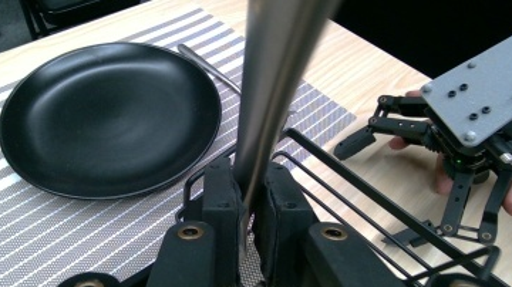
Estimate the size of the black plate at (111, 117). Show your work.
Physical span ≈ 20.6 cm
Edge pixels: (0, 120), (219, 120)
Apparent span = 219 - 0 = 219 px
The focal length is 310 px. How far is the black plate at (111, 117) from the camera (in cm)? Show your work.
Distance from the camera = focal length × physical span / apparent span = 310 × 20.6 / 219 = 29.2 cm
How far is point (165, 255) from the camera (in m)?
0.065
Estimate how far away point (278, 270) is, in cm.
8.3
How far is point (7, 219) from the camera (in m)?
0.261
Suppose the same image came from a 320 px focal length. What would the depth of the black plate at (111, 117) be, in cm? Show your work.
Distance from the camera = focal length × physical span / apparent span = 320 × 20.6 / 219 = 30.1 cm
